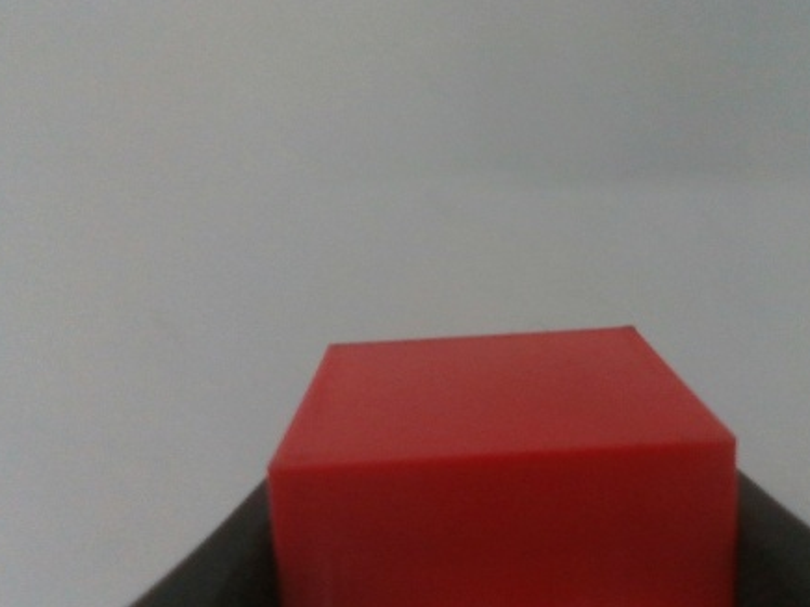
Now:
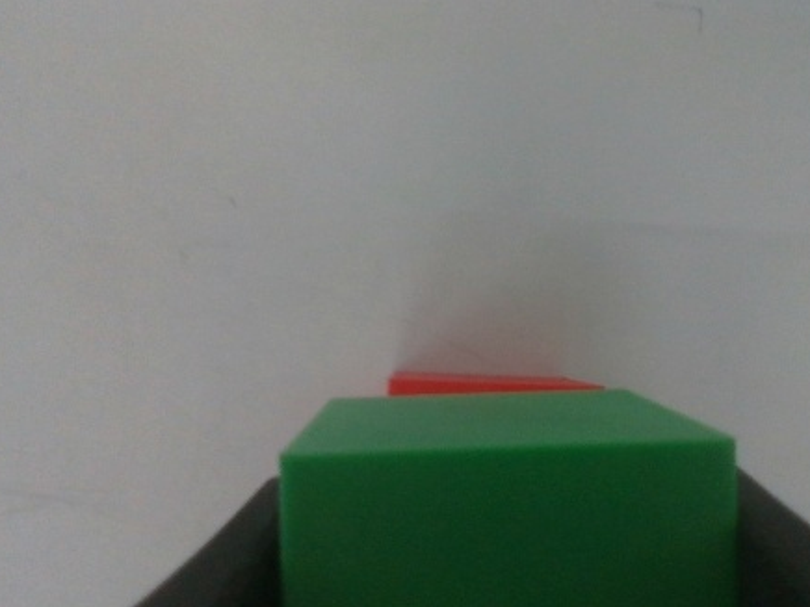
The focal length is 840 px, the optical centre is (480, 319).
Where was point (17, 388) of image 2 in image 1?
out of view
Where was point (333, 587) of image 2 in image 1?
moved
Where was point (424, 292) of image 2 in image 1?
out of view
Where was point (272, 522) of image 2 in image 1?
on the gripper
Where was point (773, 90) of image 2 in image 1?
out of view
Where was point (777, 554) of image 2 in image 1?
on the gripper
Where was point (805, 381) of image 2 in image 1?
out of view
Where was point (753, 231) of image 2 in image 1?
out of view
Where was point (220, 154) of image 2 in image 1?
out of view
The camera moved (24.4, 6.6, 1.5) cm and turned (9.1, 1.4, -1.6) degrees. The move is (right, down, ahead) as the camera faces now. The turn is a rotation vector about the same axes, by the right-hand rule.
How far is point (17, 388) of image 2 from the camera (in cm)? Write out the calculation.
Same point in image 1: out of view, so can't triangulate
Depth by eye: about 21.2 cm
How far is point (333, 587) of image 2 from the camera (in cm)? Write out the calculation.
Same point in image 1: it moved, so can't triangulate
Depth by eye: about 9.5 cm
